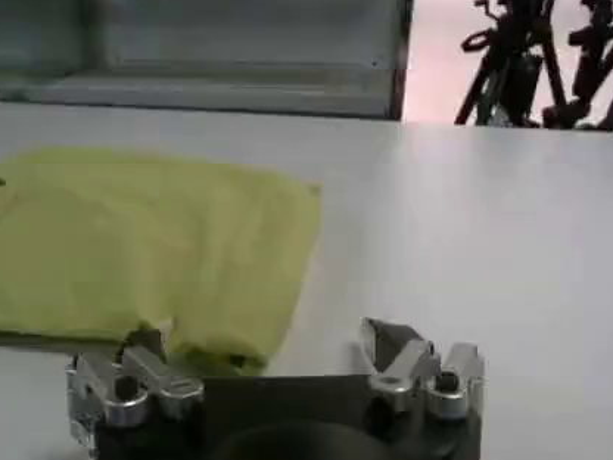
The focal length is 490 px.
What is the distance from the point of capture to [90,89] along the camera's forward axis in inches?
45.68

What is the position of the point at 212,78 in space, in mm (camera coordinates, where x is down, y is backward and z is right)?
(-387, -1234, -242)

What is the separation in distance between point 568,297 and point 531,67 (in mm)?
845

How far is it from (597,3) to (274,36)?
0.754 metres

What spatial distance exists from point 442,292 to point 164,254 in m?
0.156

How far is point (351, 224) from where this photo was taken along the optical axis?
350 millimetres

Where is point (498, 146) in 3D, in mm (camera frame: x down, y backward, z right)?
(-86, -522, 196)

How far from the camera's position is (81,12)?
4.516 feet

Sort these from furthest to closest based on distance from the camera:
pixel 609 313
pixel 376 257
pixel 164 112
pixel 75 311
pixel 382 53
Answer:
pixel 382 53
pixel 164 112
pixel 376 257
pixel 609 313
pixel 75 311

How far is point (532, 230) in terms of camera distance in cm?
34.6

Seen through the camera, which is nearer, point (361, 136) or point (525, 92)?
point (361, 136)

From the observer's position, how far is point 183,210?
0.308m

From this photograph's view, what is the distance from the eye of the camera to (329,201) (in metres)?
0.386

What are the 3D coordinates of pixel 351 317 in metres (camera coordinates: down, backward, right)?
(0.045, -0.251, 0.022)

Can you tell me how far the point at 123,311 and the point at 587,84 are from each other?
1140 millimetres

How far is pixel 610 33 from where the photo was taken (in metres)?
1.022

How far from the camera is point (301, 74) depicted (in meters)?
1.251

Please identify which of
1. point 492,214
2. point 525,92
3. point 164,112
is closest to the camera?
point 492,214

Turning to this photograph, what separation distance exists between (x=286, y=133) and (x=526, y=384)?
0.411 m

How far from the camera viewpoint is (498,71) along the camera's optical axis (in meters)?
1.086

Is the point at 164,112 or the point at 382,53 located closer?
the point at 164,112

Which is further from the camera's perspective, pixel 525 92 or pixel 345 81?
pixel 345 81

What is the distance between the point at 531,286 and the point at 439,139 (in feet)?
0.974
